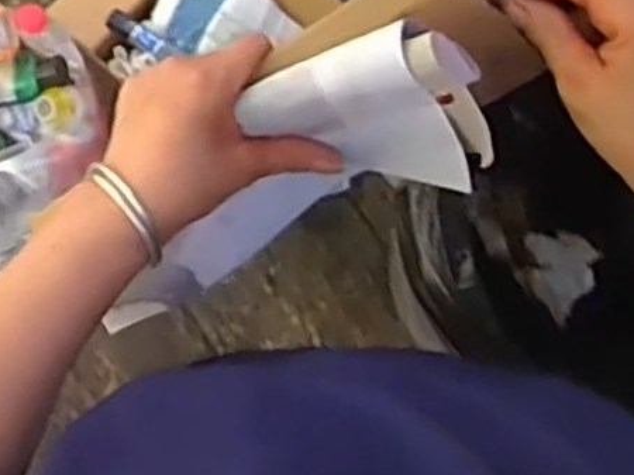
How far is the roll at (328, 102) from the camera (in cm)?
52.6
